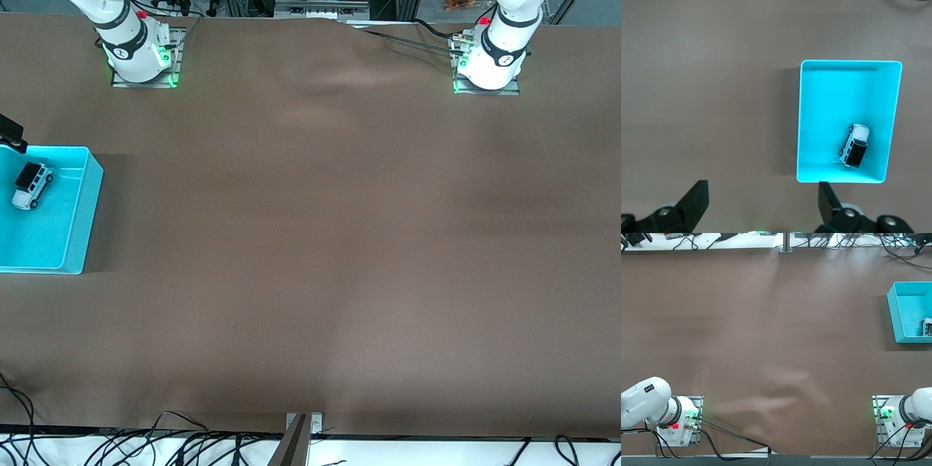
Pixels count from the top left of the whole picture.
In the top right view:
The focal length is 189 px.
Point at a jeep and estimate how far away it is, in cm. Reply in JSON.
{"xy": [855, 146], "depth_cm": 54.5}
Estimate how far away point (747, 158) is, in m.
0.604
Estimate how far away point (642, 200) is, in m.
0.641
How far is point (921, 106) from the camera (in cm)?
56.3
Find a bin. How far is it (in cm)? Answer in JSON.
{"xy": [830, 97], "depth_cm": 56.0}
